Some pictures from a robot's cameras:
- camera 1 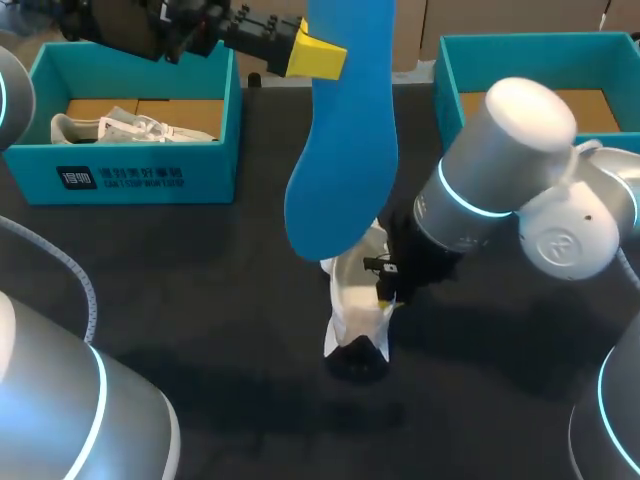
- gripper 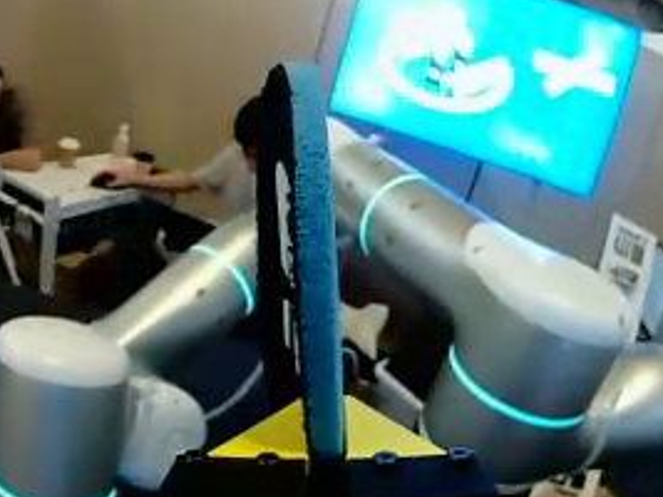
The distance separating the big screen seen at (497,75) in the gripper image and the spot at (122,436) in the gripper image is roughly 1735 millimeters.
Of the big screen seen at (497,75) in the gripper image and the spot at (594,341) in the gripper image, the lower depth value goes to the spot at (594,341) in the gripper image.
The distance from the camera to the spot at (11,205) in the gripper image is 1682 millimeters.
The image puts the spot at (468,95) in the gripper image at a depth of 1775 millimeters.
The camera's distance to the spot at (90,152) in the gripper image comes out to 2331 millimeters.
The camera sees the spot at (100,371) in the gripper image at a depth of 297 millimeters.
